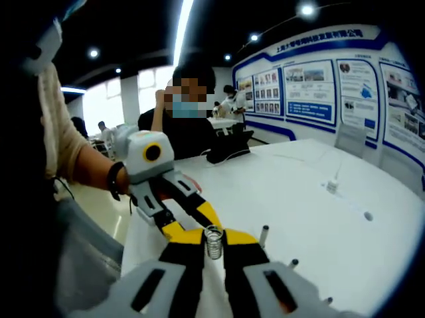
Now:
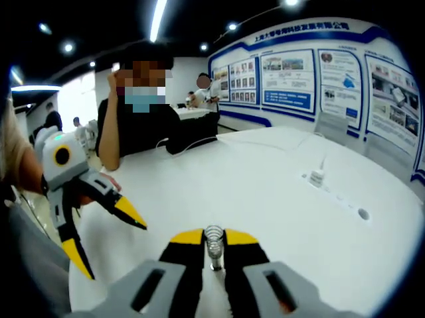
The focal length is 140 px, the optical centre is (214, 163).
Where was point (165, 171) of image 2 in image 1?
[211, 178]
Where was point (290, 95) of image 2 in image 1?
[312, 106]
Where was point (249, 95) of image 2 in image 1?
[273, 106]
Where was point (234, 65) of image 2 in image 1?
[258, 76]
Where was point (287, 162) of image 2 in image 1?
[309, 173]
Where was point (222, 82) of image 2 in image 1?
[246, 92]
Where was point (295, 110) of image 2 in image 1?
[317, 121]
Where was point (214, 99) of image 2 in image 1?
[240, 110]
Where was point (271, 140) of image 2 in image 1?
[297, 153]
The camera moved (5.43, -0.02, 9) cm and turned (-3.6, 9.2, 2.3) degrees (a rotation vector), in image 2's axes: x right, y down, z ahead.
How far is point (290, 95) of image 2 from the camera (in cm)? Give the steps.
Same point in image 1: (312, 106)
Lens distortion: too large to triangulate
Estimated depth ≈ 184.1 cm
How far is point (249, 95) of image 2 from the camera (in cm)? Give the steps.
Same point in image 1: (273, 106)
Lens distortion: too large to triangulate
Estimated depth ≈ 273.8 cm
